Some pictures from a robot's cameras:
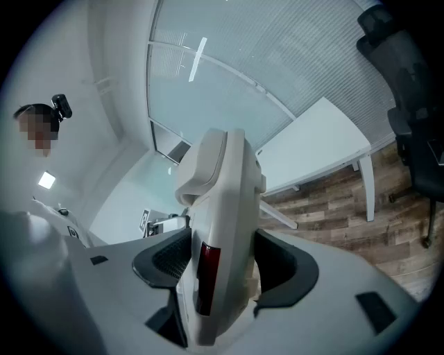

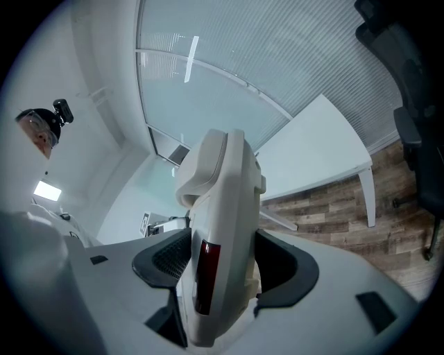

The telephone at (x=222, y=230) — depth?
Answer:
72 millimeters.
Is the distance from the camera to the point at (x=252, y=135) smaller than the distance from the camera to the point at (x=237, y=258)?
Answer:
No.
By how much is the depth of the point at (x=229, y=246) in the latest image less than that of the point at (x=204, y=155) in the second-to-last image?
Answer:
21 millimeters.
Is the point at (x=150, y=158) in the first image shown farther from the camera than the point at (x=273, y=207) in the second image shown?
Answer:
Yes.
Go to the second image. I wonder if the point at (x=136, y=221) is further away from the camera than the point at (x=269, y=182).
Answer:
Yes.
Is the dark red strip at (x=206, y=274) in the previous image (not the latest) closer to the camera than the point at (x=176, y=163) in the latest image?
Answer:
Yes.
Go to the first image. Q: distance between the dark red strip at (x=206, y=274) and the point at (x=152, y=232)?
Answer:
207 millimeters.
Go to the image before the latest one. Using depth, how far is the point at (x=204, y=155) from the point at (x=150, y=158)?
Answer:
2323 millimeters.
